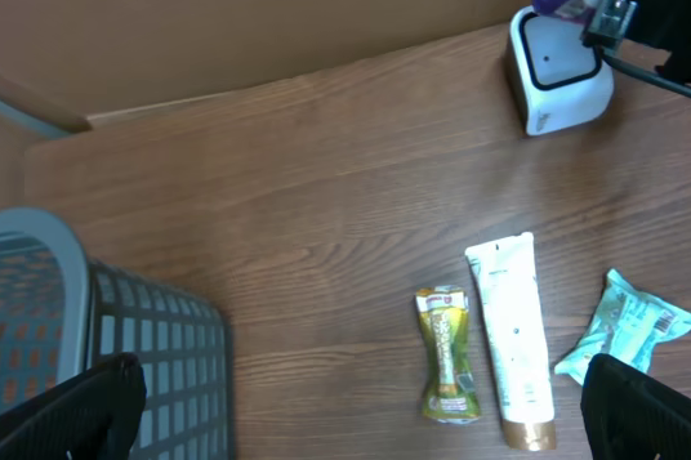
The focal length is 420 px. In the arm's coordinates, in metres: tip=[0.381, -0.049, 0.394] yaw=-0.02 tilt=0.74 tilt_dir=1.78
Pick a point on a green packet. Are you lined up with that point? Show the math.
Green packet: at (450, 400)
Spot straight below the gripper: (424, 348)
Error right in the image ≈ 0.026 m
Error up in the image ≈ -0.045 m
Image right, in the arm's axes = (cos(yaw), sin(yaw)) = (cos(-0.02), sin(-0.02)) = (1.000, -0.020)
Image up, in the arm's axes = (-sin(yaw), cos(yaw)) = (0.020, 1.000)
Move = error right × image right + error up × image up = 0.026 × (1.000, -0.020) + (-0.045) × (0.020, 1.000) = (0.025, -0.046) m
Target = tip + move = (0.381, -0.049) + (0.025, -0.046) = (0.406, -0.095) m
Distance to move = √(0.025² + (-0.046)²) = 0.052 m
Lined up (within 0.02 m)? 0.052 ≥ 0.02, so no
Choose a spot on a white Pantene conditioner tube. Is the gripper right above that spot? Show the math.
White Pantene conditioner tube: at (502, 259)
Spot straight below the gripper: (424, 348)
Error right in the image ≈ 0.086 m
Error up in the image ≈ 0.095 m
Image right, in the arm's axes = (cos(yaw), sin(yaw)) = (cos(-0.02), sin(-0.02)) = (1.000, -0.020)
Image up, in the arm's axes = (-sin(yaw), cos(yaw)) = (0.020, 1.000)
Move = error right × image right + error up × image up = 0.086 × (1.000, -0.020) + 0.095 × (0.020, 1.000) = (0.088, 0.093) m
Target = tip + move = (0.381, -0.049) + (0.088, 0.093) = (0.469, 0.044) m
Distance to move = √(0.088² + 0.093²) = 0.128 m
Lined up (within 0.02 m)? 0.128 ≥ 0.02, so no
